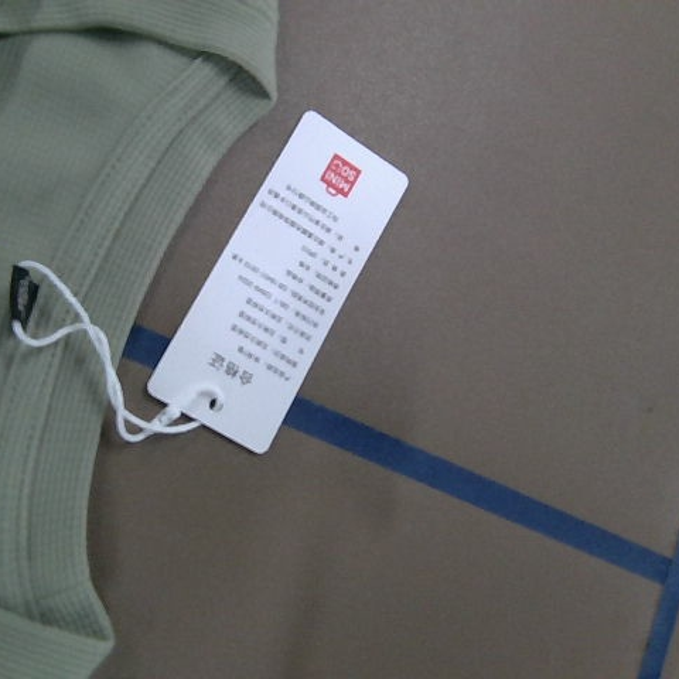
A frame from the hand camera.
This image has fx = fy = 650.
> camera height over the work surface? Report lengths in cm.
About 18.1 centimetres
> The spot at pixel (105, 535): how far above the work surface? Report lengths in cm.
About 0.0 centimetres
